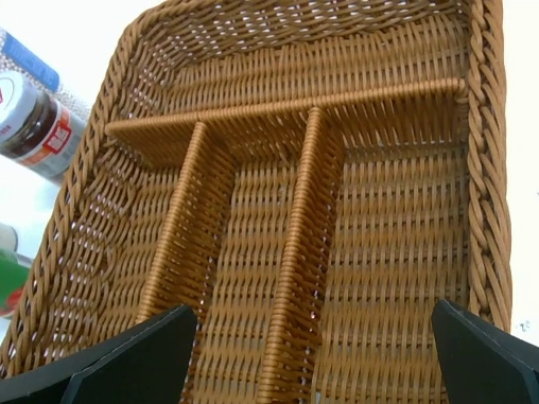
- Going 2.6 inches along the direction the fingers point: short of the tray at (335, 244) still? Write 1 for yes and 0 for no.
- 1
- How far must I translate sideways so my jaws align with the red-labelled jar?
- Left 8.6 inches
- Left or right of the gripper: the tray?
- Right
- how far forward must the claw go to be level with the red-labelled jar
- 7.8 inches
